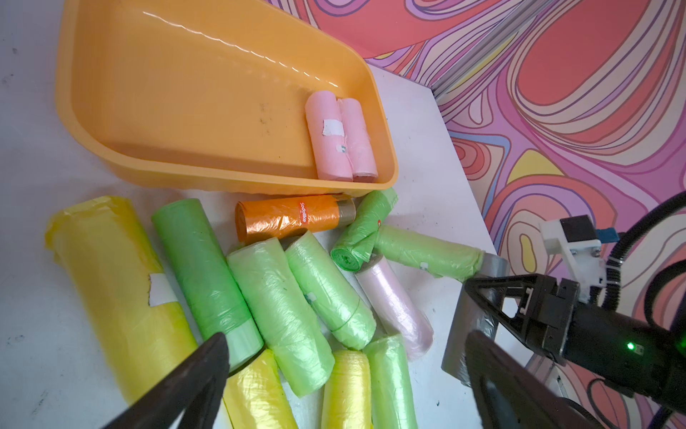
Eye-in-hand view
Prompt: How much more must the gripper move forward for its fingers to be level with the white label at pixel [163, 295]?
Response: approximately 3.0 in

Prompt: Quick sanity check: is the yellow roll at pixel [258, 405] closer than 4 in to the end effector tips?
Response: no

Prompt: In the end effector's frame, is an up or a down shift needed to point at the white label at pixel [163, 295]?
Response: down

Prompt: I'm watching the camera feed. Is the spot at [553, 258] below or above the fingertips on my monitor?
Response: above

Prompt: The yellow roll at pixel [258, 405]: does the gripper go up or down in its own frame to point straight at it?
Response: down

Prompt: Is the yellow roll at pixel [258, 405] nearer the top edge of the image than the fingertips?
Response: no

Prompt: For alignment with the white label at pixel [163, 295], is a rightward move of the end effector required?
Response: no

